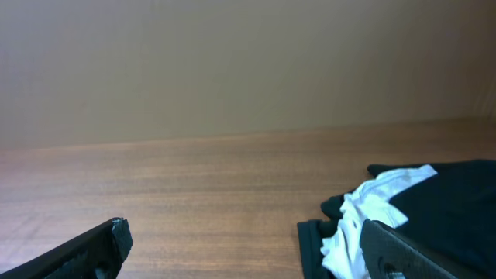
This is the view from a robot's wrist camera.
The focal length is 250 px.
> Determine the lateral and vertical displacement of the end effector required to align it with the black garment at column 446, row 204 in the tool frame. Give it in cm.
25.4 cm to the right, 13.6 cm down.
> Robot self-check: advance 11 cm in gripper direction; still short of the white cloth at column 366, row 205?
Yes.
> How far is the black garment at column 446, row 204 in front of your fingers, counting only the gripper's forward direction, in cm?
18.2 cm.
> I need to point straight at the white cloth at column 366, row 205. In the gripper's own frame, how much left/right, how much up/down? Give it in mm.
161 mm to the right, 152 mm down.
